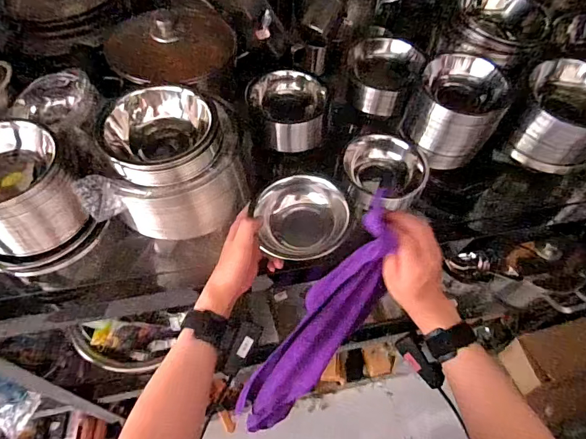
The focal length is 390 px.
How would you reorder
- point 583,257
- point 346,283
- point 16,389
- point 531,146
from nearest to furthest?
point 346,283, point 531,146, point 16,389, point 583,257

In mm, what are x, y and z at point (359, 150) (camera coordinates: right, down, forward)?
(99, -103, 591)

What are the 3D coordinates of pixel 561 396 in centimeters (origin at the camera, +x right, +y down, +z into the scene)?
(81.0, 53.4, 119.2)

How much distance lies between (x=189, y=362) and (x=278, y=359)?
273mm

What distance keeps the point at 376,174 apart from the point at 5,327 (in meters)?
0.56

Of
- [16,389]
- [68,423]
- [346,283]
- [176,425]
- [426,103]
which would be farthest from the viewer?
[68,423]

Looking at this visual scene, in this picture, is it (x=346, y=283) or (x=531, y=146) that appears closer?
(x=346, y=283)

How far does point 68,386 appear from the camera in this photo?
831 mm

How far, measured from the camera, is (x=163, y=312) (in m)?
0.84

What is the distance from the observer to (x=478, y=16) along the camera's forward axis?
663 millimetres

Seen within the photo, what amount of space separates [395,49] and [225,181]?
391mm

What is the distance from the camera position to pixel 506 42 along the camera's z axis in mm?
657

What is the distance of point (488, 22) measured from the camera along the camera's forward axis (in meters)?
0.66

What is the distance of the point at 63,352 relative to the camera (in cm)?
80.9

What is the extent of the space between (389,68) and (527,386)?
3.781 ft

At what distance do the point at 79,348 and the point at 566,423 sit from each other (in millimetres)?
1359

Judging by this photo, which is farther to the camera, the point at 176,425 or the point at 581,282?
the point at 581,282

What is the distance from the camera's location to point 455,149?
61.4cm

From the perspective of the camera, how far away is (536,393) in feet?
4.12

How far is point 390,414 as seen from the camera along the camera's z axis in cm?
141.1

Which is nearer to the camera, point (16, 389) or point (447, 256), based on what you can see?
point (16, 389)

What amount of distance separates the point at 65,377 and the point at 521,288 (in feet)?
3.60

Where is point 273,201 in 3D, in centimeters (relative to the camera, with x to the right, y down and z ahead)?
(-2.5, -2.4, 51.0)
